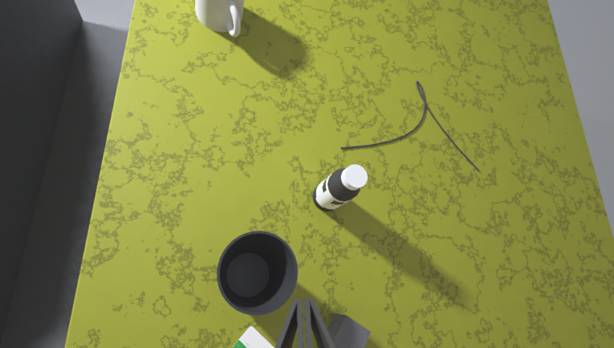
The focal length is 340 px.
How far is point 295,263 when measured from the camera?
1.294 feet

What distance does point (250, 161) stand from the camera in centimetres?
51.6

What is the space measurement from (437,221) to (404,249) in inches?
3.30

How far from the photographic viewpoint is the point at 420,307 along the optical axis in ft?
1.715

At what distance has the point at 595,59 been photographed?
1.904 m

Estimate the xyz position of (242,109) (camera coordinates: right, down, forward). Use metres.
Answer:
(-0.100, -0.100, 0.538)

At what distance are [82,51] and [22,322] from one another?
80.2 centimetres

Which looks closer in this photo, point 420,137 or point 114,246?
point 114,246

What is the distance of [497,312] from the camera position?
558 millimetres

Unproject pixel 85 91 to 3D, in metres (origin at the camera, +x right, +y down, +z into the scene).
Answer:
(-0.689, -0.255, 1.067)

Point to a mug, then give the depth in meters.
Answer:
(221, 14), 0.534 meters

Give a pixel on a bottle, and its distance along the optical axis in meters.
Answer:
[339,188], 0.443 meters

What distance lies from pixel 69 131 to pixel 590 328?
1331mm

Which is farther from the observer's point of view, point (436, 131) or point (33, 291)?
point (33, 291)

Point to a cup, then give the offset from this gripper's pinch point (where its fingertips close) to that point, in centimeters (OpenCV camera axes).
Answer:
(257,272), offset (-6.6, 8.2, 33.5)

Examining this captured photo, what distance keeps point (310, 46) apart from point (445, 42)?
305 millimetres

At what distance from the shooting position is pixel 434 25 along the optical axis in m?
0.724

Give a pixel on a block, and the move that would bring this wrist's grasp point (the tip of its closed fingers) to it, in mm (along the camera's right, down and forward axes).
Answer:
(347, 332), offset (54, 151, 309)

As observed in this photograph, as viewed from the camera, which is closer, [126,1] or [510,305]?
[510,305]

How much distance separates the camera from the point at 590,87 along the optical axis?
1.814m

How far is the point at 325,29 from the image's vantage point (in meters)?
0.636
